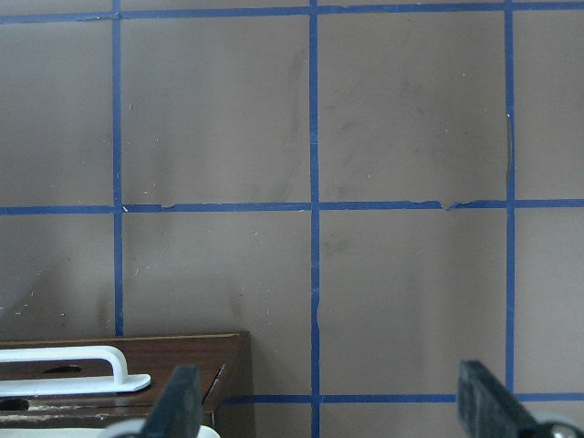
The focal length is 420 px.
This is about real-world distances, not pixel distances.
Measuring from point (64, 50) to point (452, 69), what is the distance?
476mm

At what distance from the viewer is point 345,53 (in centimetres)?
51.4

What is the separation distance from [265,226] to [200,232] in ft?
0.27

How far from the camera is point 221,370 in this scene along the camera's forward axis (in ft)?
1.34

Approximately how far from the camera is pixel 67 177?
525 millimetres

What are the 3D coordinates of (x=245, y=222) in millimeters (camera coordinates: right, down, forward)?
(-59, 2, 522)

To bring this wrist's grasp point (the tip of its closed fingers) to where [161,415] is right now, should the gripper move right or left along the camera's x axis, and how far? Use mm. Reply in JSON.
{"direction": "left", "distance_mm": 47}

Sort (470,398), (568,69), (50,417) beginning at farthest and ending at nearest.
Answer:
(568,69) → (50,417) → (470,398)

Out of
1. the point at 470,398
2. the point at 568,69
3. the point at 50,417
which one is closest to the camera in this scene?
the point at 470,398

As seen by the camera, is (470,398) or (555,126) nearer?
(470,398)

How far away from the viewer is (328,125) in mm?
517

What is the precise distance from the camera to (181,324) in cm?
52.7

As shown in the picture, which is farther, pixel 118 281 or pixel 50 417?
pixel 118 281

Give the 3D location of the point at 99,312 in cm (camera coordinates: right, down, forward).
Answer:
(-24.1, 11.5, 52.8)

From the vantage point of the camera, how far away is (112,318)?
0.53m

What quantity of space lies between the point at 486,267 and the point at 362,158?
7.96 inches

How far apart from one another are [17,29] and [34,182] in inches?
7.52

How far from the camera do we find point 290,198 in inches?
20.47

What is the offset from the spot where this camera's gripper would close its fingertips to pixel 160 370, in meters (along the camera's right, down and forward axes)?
(-0.145, 0.092, 0.262)

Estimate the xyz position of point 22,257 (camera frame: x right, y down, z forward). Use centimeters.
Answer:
(-33.9, 4.7, 52.9)

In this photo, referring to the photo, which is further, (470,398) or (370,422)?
(370,422)

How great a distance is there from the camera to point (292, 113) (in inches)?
20.37

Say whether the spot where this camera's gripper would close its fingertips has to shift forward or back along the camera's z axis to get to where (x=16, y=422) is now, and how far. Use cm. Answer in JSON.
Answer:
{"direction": "forward", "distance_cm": 15.5}

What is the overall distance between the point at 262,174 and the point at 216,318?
0.19 meters

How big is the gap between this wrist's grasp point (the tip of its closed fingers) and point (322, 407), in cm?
40.5

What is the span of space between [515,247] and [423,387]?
20.4cm

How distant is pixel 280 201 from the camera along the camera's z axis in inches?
20.49
